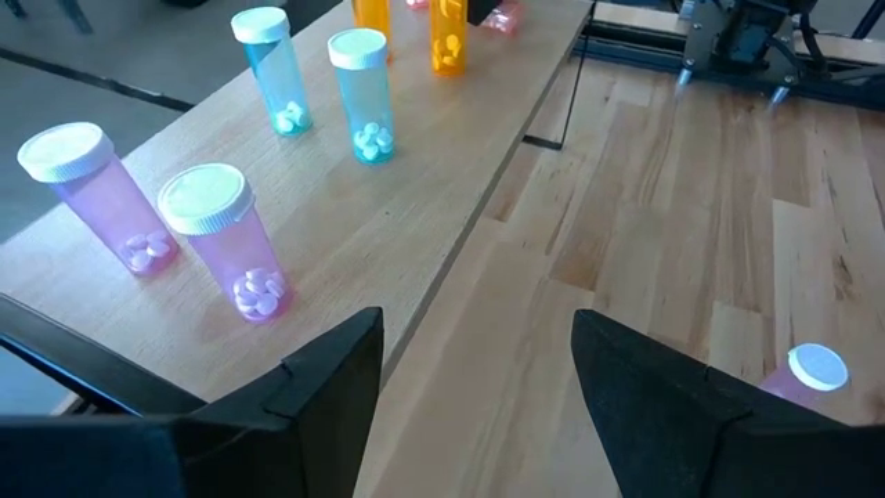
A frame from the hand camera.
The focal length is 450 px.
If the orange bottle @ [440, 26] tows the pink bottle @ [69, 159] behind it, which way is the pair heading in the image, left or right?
Right
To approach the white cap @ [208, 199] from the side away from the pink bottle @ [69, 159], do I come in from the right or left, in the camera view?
Right
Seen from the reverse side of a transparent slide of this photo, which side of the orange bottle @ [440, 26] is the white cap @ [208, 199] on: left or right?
Right
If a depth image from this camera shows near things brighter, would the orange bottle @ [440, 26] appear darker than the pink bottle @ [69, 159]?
Yes
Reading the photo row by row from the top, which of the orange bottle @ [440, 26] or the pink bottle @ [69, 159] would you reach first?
The orange bottle
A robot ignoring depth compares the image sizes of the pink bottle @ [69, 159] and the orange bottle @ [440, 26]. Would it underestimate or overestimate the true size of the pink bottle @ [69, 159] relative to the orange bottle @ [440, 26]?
Overestimate
